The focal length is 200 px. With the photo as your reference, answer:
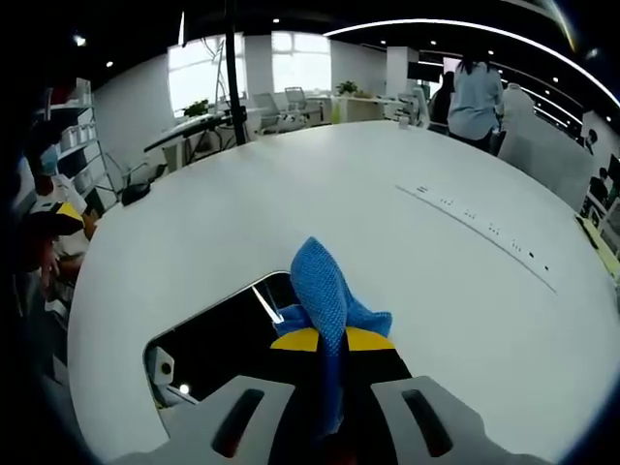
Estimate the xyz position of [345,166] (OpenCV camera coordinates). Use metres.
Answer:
(0.042, -0.127, 0.352)

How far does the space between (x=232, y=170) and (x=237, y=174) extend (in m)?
0.034

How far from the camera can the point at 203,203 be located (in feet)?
0.917

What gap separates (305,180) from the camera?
0.313m

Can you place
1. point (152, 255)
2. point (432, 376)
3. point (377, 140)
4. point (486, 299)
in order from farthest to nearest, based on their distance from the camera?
point (377, 140)
point (152, 255)
point (486, 299)
point (432, 376)

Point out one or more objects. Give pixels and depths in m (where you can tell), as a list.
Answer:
- mirror (218, 339)
- blue cloth (324, 286): 0.112 m
- slim inset strip (484, 228): 0.211 m

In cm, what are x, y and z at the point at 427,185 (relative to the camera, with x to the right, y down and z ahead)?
(17.4, -8.4, 29.7)

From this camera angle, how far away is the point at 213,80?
2.767 meters

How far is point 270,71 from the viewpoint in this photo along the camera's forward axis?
329.3 cm

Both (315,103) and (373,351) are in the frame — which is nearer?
(373,351)

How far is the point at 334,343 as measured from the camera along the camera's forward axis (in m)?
0.092

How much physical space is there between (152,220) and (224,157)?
270 millimetres

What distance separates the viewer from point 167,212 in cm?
27.1

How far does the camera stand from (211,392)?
3.54 inches

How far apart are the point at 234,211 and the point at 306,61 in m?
5.247

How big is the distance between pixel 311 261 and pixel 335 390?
7.6 centimetres

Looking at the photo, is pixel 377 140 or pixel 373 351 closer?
pixel 373 351

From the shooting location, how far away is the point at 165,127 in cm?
167.0
